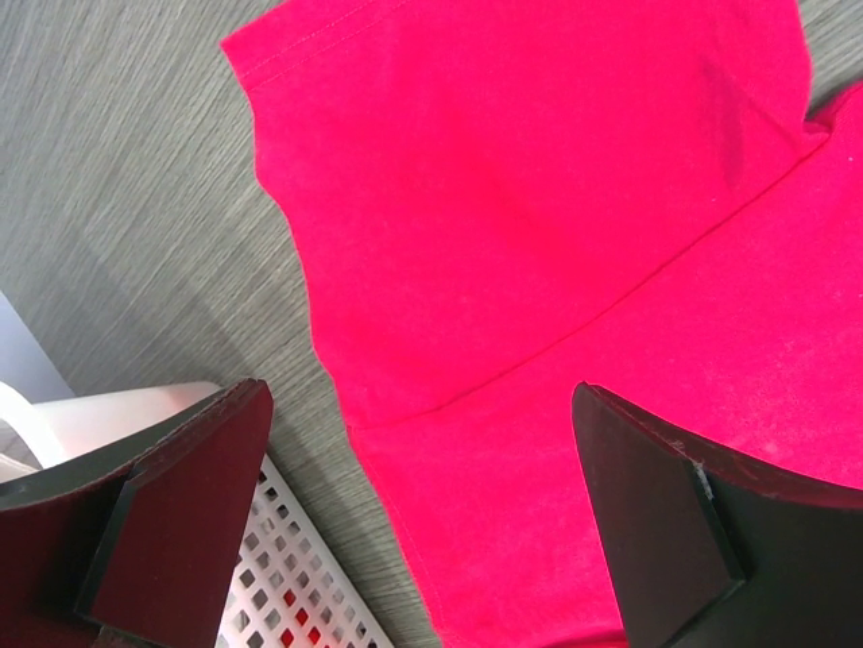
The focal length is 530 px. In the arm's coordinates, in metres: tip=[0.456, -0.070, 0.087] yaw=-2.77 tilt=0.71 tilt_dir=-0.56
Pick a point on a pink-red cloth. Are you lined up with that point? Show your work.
Pink-red cloth: at (537, 199)
Spot straight below the gripper: (502, 323)
Offset right in the image ≈ 0.011 m
Offset up in the image ≈ 0.048 m
Image right, in the arm's axes = (cos(yaw), sin(yaw)) = (cos(-2.77), sin(-2.77)) = (-0.932, -0.363)
Image up, in the arm's axes = (-sin(yaw), cos(yaw)) = (0.363, -0.932)
Move = offset right × image right + offset up × image up = 0.011 × (-0.932, -0.363) + 0.048 × (0.363, -0.932) = (0.007, -0.049) m
New position = tip + move = (0.456, -0.070) + (0.007, -0.049) = (0.463, -0.119) m
Length of the move = √(0.007² + (-0.049)²) = 0.049 m
Lined up (within 0.02 m)? 0.049 ≥ 0.02, so no
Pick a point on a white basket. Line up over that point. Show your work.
White basket: at (291, 597)
Spot straight below the gripper: (502, 323)
Offset right in the image ≈ -0.080 m
Offset up in the image ≈ -0.132 m
Image right, in the arm's axes = (cos(yaw), sin(yaw)) = (cos(-2.77), sin(-2.77)) = (-0.932, -0.363)
Image up, in the arm's axes = (-sin(yaw), cos(yaw)) = (0.363, -0.932)
Move = offset right × image right + offset up × image up = -0.080 × (-0.932, -0.363) + (-0.132) × (0.363, -0.932) = (0.027, 0.152) m
New position = tip + move = (0.456, -0.070) + (0.027, 0.152) = (0.483, 0.082) m
Length of the move = √(0.027² + 0.152²) = 0.154 m
Lined up before the move (within 0.02 m)? 0.154 ≥ 0.02, so no
